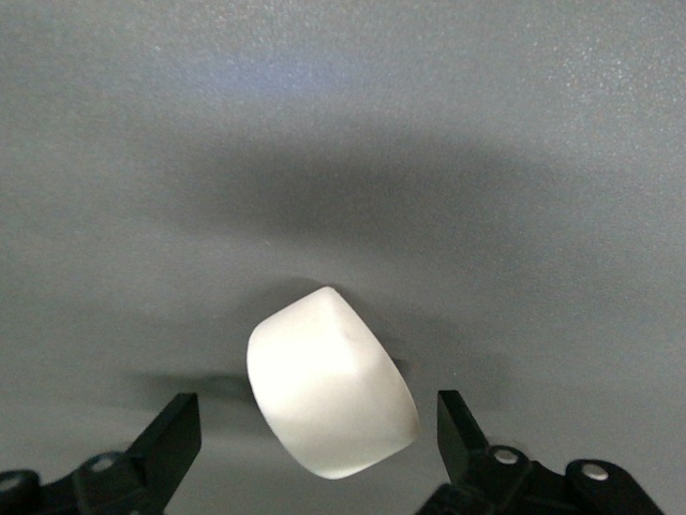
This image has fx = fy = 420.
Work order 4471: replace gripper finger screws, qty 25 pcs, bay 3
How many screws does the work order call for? It calls for 25 screws.
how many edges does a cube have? 12 edges
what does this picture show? It shows a single pale, rounded object on a grey surface, seen from above a black two-fingered gripper.
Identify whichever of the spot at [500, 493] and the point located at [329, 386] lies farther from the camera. The point located at [329, 386]
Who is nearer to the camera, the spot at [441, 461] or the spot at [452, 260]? The spot at [452, 260]
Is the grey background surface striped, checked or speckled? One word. Speckled
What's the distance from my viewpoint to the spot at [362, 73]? 5 in
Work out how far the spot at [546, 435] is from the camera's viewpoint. 7 in
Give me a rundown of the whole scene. A smooth, off-white rounded object sits on a plain grey surface with soft shadows around it. Two black gripper fingers reach in from the bottom left and bottom right corners. Nothing else is in view.
